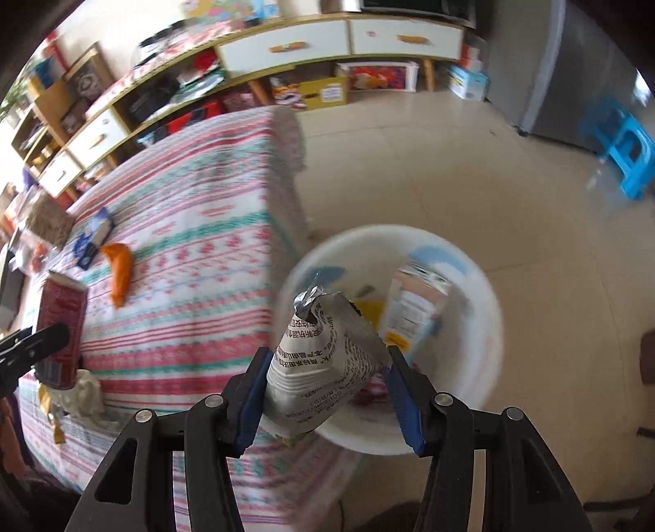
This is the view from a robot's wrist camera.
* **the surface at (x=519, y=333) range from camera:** 0.440 m
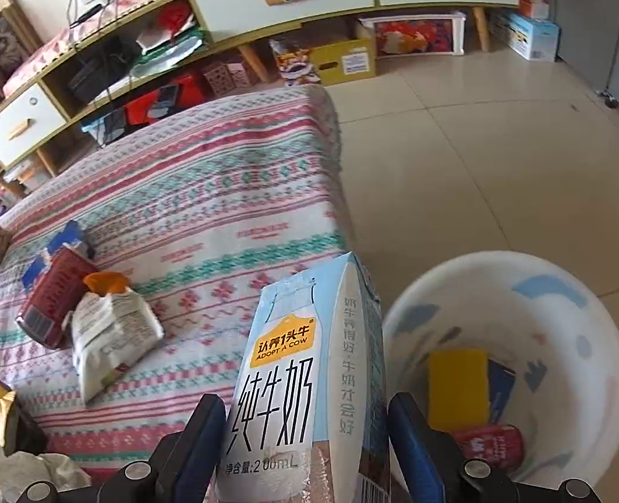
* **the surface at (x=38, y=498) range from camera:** 0.049 m
